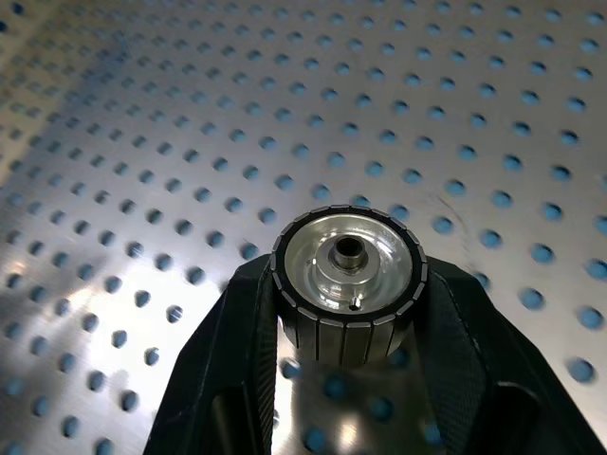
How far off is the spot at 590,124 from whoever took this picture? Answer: 14.8 centimetres.
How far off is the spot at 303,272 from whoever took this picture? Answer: 9.2 centimetres.
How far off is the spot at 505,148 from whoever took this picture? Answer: 15.0 centimetres.
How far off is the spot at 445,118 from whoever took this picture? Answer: 16.2 centimetres.
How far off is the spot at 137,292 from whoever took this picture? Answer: 15.2 centimetres.
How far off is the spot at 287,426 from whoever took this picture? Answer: 12.0 centimetres.
